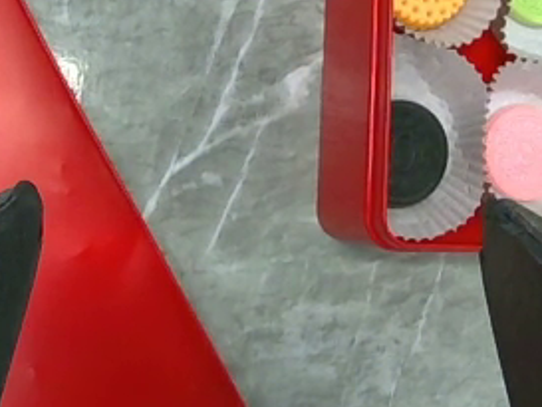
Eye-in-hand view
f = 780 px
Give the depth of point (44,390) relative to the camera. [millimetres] 312
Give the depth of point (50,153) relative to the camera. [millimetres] 309
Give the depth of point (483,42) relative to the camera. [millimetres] 359
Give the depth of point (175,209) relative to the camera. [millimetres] 325
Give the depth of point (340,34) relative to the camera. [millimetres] 321
